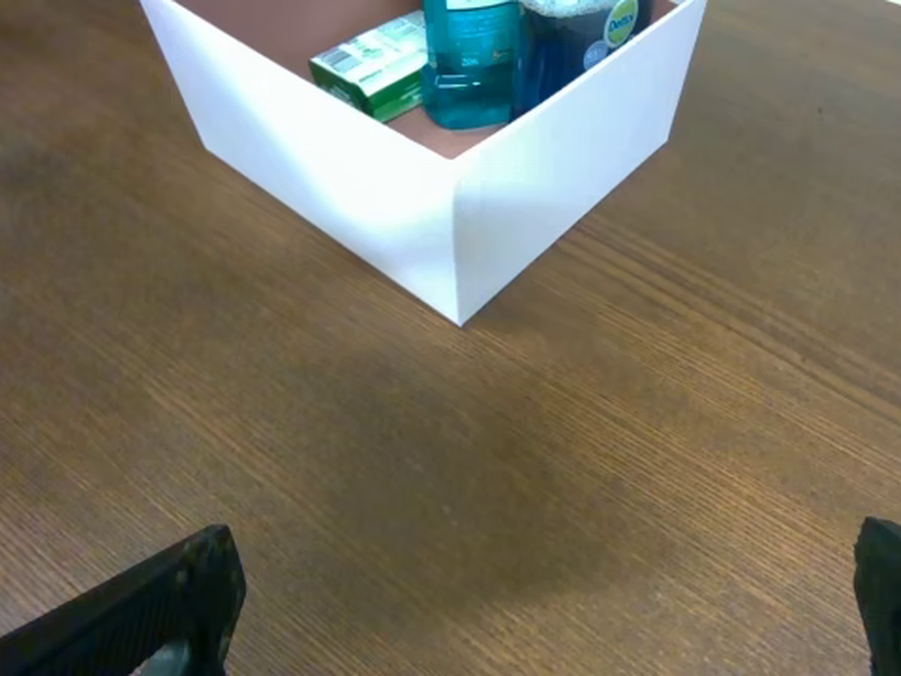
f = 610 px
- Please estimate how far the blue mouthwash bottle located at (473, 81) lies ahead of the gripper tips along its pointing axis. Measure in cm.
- Approx. 29.8 centimeters
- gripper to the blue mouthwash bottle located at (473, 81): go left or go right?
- Left
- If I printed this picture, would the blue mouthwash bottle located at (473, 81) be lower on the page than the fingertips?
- No
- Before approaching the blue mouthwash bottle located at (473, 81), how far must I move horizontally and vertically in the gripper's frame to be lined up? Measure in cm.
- Left by 3.5 centimeters / up by 5.9 centimeters
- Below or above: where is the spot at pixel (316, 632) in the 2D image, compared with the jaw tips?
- Below
